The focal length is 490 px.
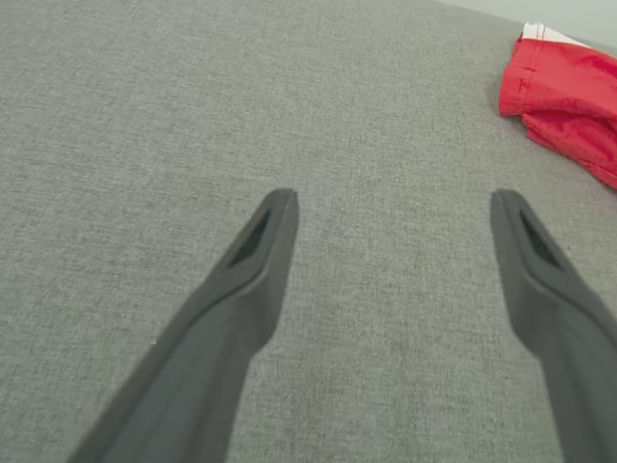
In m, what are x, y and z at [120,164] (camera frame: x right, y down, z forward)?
(-0.086, -0.032, 0.234)

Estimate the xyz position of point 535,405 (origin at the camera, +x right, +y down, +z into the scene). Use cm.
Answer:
(9.3, 7.2, 19.6)

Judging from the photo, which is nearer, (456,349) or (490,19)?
(456,349)

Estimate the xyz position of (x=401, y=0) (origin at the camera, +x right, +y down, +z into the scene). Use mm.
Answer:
(78, -196, 382)

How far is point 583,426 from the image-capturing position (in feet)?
0.20

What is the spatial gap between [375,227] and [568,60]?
208 mm

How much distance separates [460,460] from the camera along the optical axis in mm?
183

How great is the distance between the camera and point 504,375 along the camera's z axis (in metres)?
0.20

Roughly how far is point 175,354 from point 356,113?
228mm

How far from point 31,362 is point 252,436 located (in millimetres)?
81

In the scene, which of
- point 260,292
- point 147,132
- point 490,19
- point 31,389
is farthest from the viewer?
point 490,19

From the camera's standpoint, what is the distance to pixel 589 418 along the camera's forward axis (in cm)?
6.0

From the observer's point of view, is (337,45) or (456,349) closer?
(456,349)

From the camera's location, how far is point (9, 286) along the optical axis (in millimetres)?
197

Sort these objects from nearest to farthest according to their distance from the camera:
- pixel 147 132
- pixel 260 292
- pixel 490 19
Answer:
pixel 260 292 → pixel 147 132 → pixel 490 19

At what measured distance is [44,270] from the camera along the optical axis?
0.662ft

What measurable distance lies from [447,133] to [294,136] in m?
0.09

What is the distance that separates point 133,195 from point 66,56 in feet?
0.35

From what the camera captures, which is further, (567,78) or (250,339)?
(567,78)

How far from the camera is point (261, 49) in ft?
0.99

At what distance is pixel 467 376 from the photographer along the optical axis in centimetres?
19.9

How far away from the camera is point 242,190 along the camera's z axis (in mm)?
234

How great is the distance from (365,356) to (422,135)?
0.14 metres
